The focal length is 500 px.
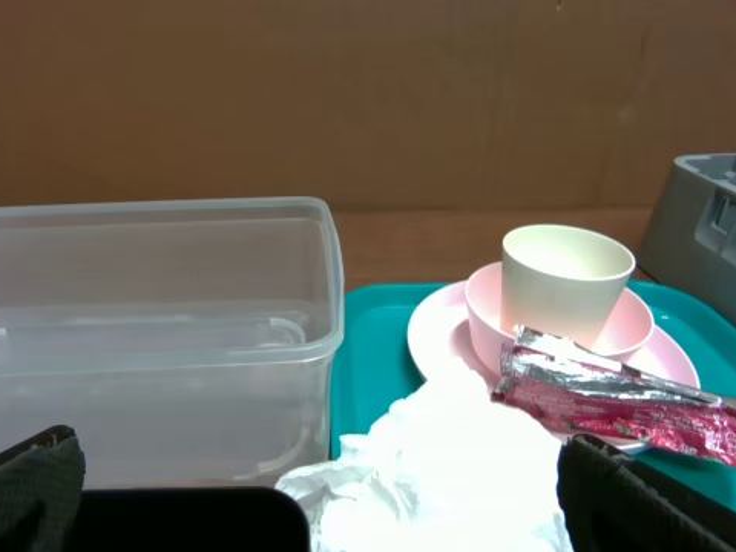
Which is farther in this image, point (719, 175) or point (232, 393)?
point (719, 175)

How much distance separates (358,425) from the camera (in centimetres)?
31.4

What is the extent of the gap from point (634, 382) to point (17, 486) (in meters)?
0.29

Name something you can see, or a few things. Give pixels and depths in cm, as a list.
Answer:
- napkin (446, 469): 24.4 cm

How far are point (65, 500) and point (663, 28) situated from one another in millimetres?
653

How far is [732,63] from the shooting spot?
56.5 cm

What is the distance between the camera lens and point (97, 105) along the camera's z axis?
21.87 inches

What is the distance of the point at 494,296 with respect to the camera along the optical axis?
37.3 cm

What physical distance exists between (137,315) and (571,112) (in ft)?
1.66

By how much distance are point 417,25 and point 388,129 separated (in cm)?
11.2

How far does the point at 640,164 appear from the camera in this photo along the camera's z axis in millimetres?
617

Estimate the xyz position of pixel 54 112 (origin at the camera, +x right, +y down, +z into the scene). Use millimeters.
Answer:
(-373, -195, 558)

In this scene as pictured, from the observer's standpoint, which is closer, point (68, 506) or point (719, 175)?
point (68, 506)

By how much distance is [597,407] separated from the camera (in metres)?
0.28

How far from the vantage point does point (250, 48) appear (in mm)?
531

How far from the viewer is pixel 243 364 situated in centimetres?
22.2

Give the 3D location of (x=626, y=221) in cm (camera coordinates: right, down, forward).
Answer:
(29.8, -6.3, 60.3)

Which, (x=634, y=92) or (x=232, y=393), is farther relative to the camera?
(x=634, y=92)
